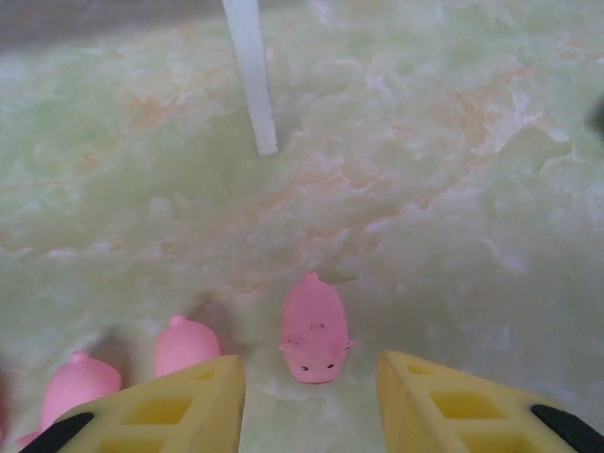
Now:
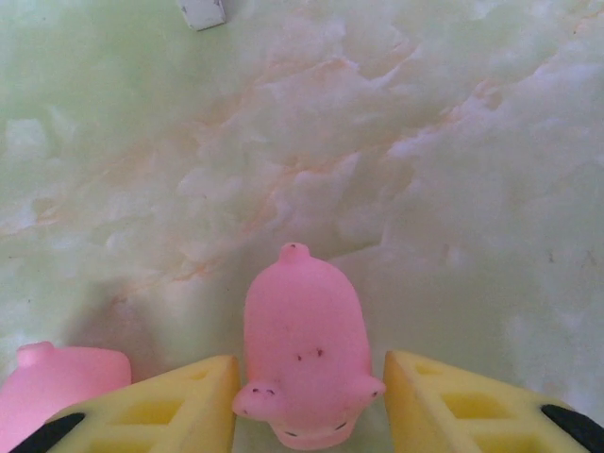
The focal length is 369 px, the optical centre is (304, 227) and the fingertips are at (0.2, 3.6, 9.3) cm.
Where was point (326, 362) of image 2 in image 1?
[325, 331]
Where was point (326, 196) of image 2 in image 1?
[329, 251]
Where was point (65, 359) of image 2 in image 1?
[191, 324]
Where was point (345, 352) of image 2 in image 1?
[335, 327]
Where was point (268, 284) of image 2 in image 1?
[296, 291]
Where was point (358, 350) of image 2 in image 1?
[342, 328]
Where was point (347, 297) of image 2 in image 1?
[337, 301]
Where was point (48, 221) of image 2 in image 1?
[169, 255]
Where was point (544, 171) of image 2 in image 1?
[450, 243]
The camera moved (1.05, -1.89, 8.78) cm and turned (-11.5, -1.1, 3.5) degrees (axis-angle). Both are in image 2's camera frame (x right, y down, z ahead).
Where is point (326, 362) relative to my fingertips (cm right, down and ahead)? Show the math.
Same point in image 1: (325, 331)
Lens distortion: small
Without the rotation = (325, 331) rotated by (11.5, 1.1, -3.5) degrees = (335, 253)
Disparity in y = 253 - 362 = -109 px
Pixels from centre = 253 - 227 = 26 px
Depth = (focal length × move down - pixels from centre × move ahead) / disparity = (369 × (-1.89) - 26 × 8.78) / (-109) = (-697.41 - 228.28) / (-109) = -925.69 / (-109) = 8.5 cm
Right of the camera = (x - centre x) × depth / focal length = (326 - 304) × 8.5 / 369 = 0.5 cm
Down from the camera = (y - centre y) × depth / focal length = (362 - 227) × 8.5 / 369 = 3.1 cm
Offset = (right, down, depth) - fingertips = (0.5, 3.1, 8.5) - (0.2, 3.6, 9.3) = (0.3, -0.5, -0.8) cm
Between the fingers? yes
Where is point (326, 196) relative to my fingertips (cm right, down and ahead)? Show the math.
Same point in image 1: (329, 251)
Lens distortion: small
Without the rotation = (329, 251) rotated by (11.5, 1.1, -3.5) degrees = (336, 175)
Disparity in y = 175 - 196 = -21 px
Pixels from centre = 175 - 227 = -52 px
Depth = (focal length × move down - pixels from centre × move ahead) / disparity = (369 × (-1.89) - (-52) × 8.78) / (-21) = (-697.41 - (-456.56)) / (-21) = -240.85 / (-21) = 11.5 cm
Right of the camera = (x - centre x) × depth / focal length = (326 - 304) × 11.5 / 369 = 0.7 cm
Down from the camera = (y - centre y) × depth / focal length = (196 - 227) × 11.5 / 369 = -1.0 cm
Offset = (right, down, depth) - fingertips = (0.7, -1.0, 11.5) - (0.2, 3.6, 9.3) = (0.5, -4.6, 2.2) cm
Between the fingers? no
